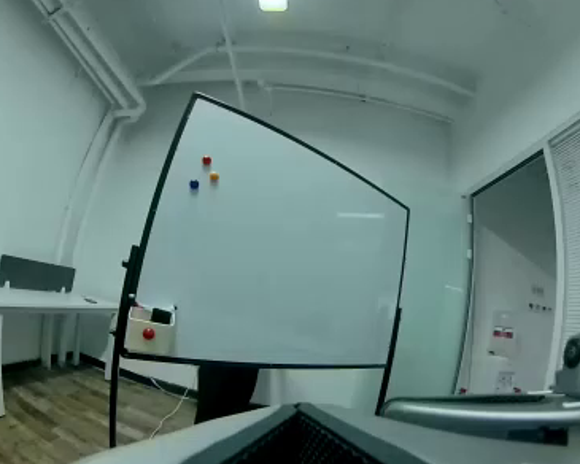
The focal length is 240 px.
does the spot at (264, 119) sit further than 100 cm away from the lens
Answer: yep
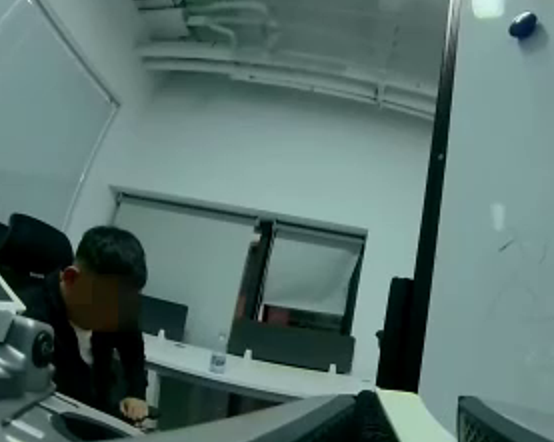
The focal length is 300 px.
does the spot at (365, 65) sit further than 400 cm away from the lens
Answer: nope
